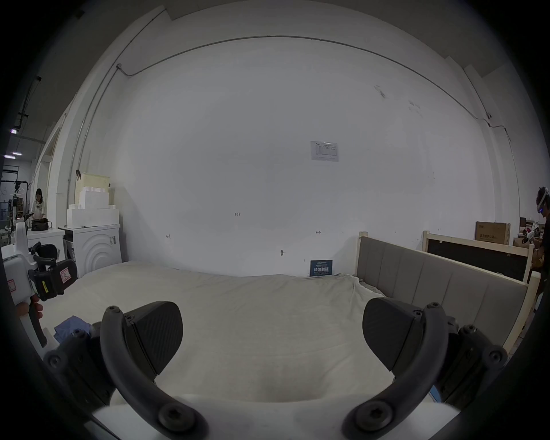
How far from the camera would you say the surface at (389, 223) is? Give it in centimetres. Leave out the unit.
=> 118.2
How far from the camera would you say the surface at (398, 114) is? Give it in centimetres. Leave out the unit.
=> 113.2
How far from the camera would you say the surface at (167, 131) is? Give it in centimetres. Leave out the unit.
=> 118.6
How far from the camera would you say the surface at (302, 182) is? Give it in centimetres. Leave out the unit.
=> 118.8
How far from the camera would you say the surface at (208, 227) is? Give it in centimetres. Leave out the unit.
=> 121.0
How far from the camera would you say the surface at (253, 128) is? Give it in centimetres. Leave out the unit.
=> 117.4
